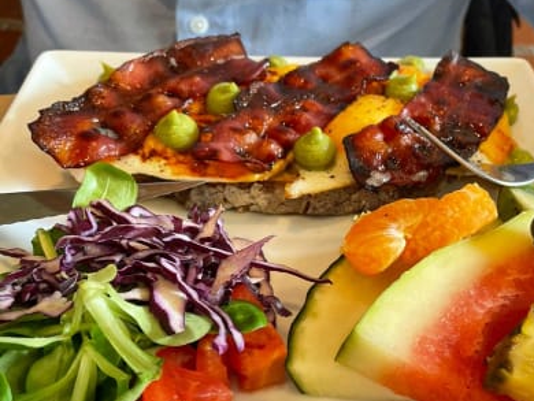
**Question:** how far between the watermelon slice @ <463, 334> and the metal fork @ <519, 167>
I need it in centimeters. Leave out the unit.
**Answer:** 14

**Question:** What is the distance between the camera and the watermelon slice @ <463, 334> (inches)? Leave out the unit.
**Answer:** 19

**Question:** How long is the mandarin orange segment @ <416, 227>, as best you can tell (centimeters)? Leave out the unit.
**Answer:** 7

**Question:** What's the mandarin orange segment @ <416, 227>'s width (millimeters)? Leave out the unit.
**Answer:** 25

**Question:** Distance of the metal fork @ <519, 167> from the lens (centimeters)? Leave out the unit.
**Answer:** 61

